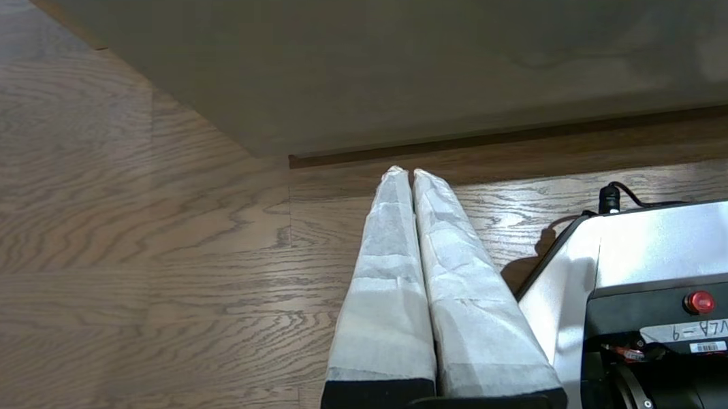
Give the pixel coordinates of a small barcode sticker. Not visible? Then just say "skip". -> (708,348)
From where this photo was taken, how far away is the spot at pixel (49,197)? -> 100.1 centimeters
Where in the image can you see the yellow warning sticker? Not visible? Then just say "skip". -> skip
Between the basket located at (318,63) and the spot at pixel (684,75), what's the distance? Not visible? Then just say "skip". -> skip
